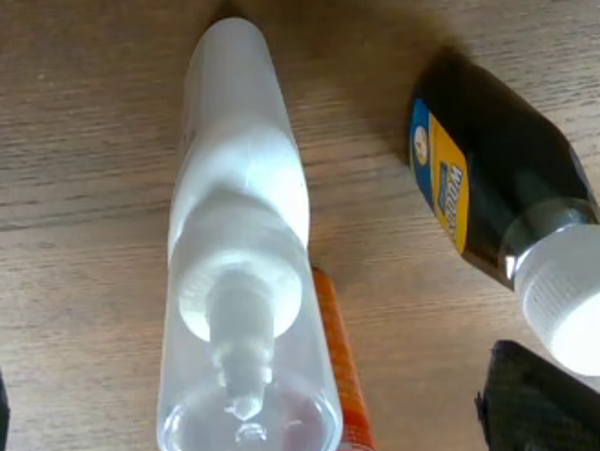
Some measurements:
If the image were mirrored left-to-right, which side would the white labelled bottle at (x=250, y=408) be on relative to the dark bottle at (x=500, y=179), right or left?
right

Turning the picture a quarter turn clockwise, is the white labelled bottle at (x=250, y=408) then below or above the dark bottle at (x=500, y=179)?
above

With a depth crop keeping only points farther than some threshold, which of the white labelled bottle at (x=250, y=408) or the dark bottle at (x=500, y=179) could be kept while the other is removed?
the dark bottle

